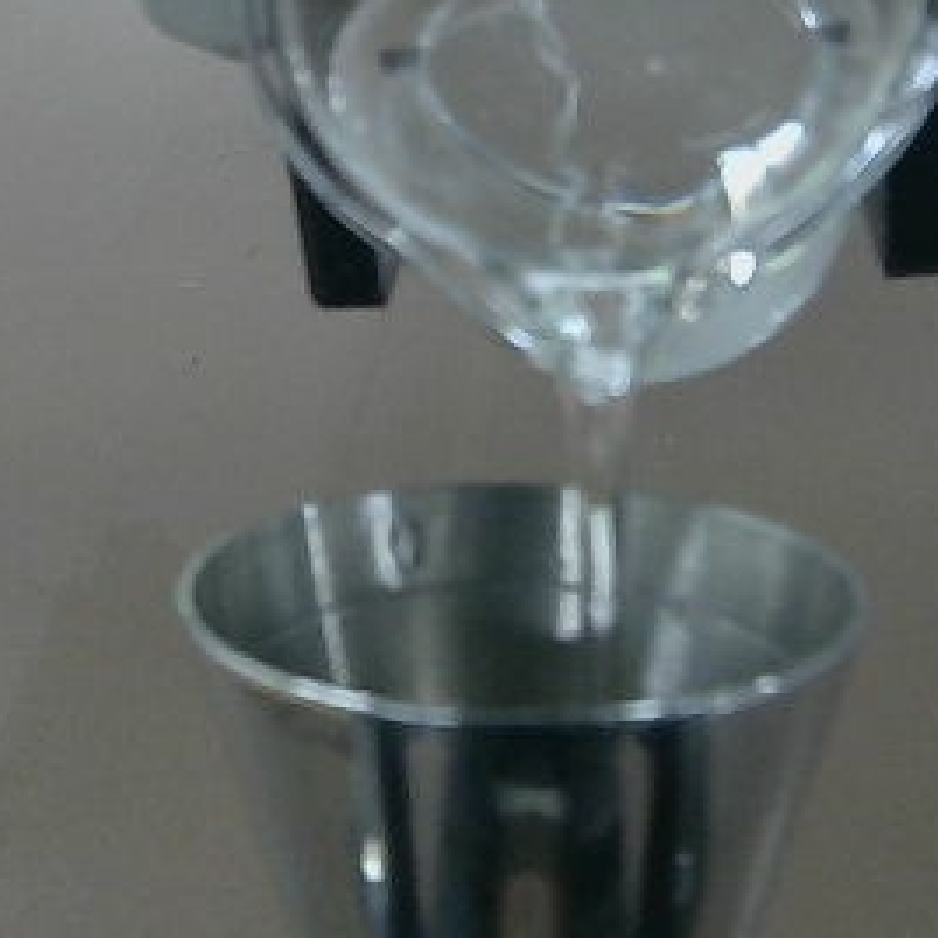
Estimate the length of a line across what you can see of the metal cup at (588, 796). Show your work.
Actual size ≈ 4.9 cm
Opposite edges: (257, 796), (799, 796)
Size in the image = 799 - 257 = 542 px
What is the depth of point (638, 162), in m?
0.121
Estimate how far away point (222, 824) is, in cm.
33.0
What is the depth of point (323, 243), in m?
0.159
